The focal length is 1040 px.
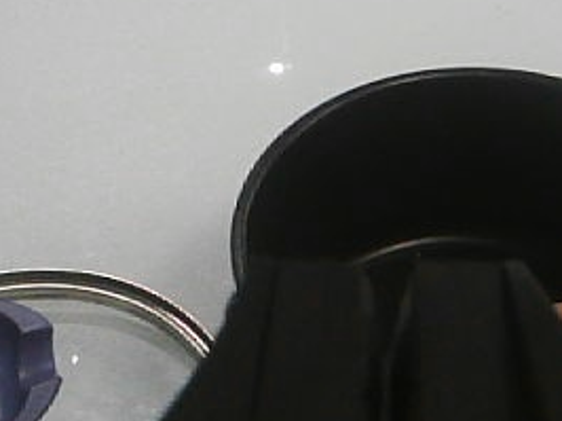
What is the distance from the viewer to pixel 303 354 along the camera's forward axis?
0.096 m

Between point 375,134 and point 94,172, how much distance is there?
0.499ft

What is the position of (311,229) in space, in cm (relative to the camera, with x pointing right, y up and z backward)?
(1.2, -0.7, -40.3)

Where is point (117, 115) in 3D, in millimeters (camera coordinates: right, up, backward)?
(-80, 47, -521)

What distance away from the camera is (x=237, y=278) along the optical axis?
1.052 feet

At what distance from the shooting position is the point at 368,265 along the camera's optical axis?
0.434 metres

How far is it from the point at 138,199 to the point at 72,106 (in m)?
0.080

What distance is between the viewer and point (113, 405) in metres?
0.398

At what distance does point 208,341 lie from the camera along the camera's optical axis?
1.344 feet

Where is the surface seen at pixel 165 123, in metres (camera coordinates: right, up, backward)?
(-0.056, 0.042, -0.514)

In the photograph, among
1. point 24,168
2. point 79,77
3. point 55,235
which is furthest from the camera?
point 79,77

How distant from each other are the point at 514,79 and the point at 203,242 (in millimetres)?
152

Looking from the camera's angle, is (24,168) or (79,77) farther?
(79,77)

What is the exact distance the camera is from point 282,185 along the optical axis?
1.212 feet

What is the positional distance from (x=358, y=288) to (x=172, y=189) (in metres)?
0.379

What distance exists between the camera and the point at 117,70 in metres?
0.547

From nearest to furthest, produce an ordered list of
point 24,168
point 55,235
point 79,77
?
point 55,235
point 24,168
point 79,77

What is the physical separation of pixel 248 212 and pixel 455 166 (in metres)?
0.113

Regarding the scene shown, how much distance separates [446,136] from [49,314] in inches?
6.72

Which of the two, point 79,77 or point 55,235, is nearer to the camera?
point 55,235

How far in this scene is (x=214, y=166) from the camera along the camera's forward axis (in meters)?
0.491

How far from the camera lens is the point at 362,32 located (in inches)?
22.28
